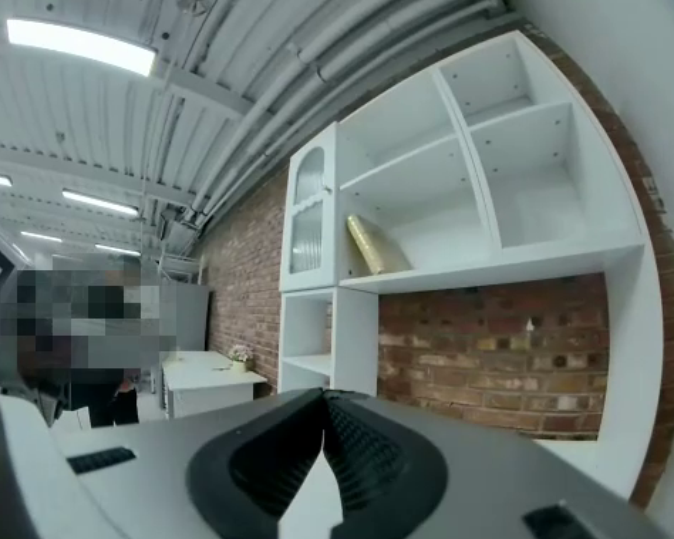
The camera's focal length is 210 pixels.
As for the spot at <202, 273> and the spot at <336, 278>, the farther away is the spot at <202, 273>.
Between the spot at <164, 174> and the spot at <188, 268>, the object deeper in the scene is the spot at <188, 268>.
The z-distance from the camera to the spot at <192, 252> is 4.0 metres.
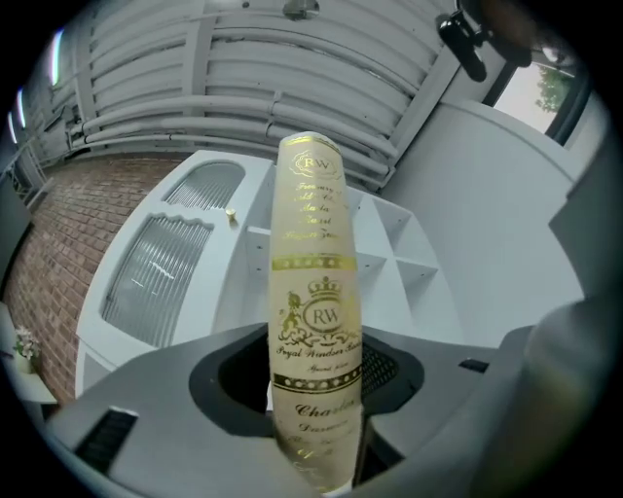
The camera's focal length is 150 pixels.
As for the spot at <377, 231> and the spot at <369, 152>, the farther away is the spot at <369, 152>.
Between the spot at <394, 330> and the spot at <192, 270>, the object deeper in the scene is the spot at <394, 330>.
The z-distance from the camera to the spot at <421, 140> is 0.9 metres.
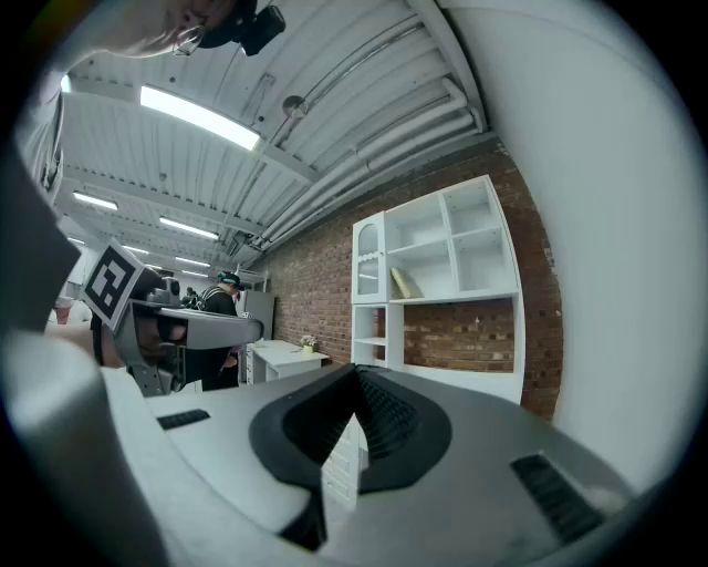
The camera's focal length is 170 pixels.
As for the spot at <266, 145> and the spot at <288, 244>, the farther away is the spot at <288, 244>.
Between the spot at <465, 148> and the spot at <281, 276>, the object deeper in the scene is the spot at <281, 276>.
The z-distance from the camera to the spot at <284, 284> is 2.7 metres.
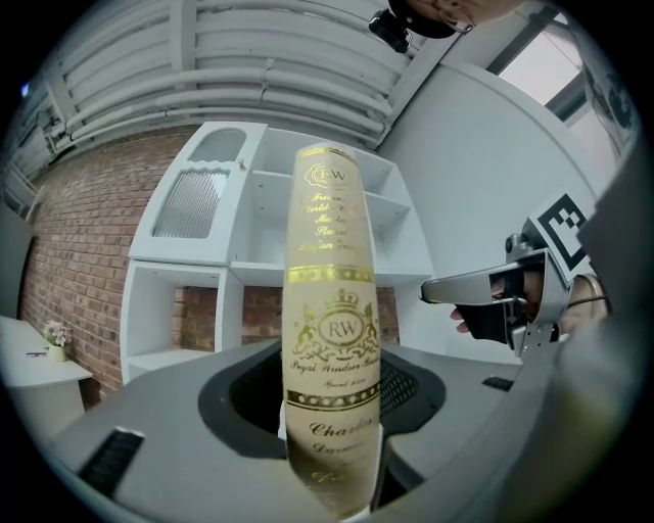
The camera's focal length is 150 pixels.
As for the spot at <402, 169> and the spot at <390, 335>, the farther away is the spot at <402, 169>.
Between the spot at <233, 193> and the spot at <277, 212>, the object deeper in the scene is the spot at <277, 212>.
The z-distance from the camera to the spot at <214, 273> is 0.3 metres.
